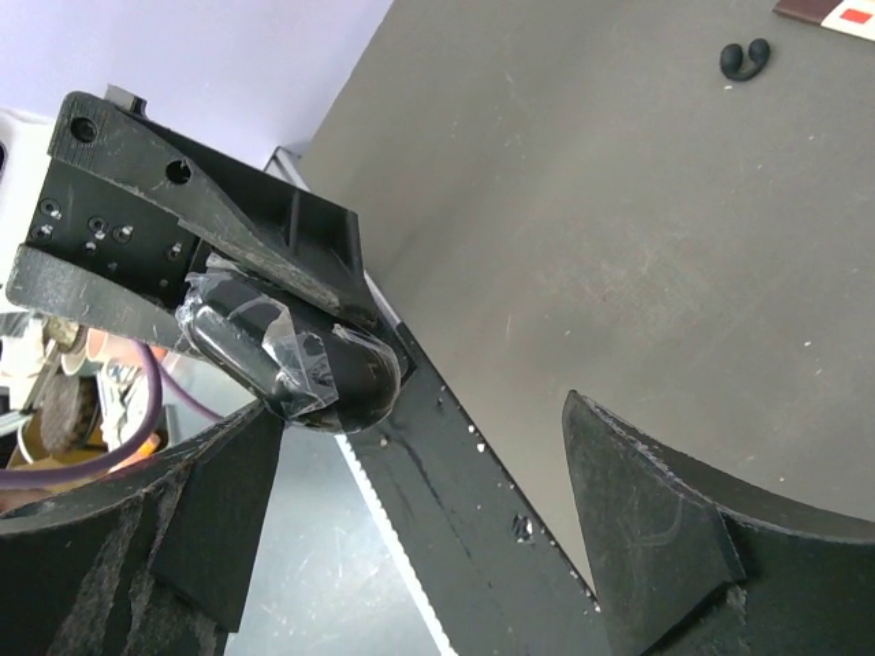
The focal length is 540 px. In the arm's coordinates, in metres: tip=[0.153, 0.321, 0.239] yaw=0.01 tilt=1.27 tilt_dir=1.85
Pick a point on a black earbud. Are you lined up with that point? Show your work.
Black earbud: at (758, 51)
Spot straight below the gripper: (424, 405)
Gap right in the image ≈ 0.083 m
Gap up in the image ≈ 0.232 m
Image right, in the arm's axes = (cos(yaw), sin(yaw)) = (cos(0.01), sin(0.01)) = (1.000, 0.010)
Image up, in the arm's axes = (-sin(yaw), cos(yaw)) = (-0.010, 1.000)
Move = gap right · image right + gap up · image up = 0.083 · (1.000, 0.010) + 0.232 · (-0.010, 1.000) = (0.081, 0.233) m
Goal = tip + move = (0.153, 0.321) + (0.081, 0.233) = (0.234, 0.554) m
Distance to move = √(0.081² + 0.233²) = 0.247 m
Lined up (within 0.02 m)? 0.247 ≥ 0.02, so no
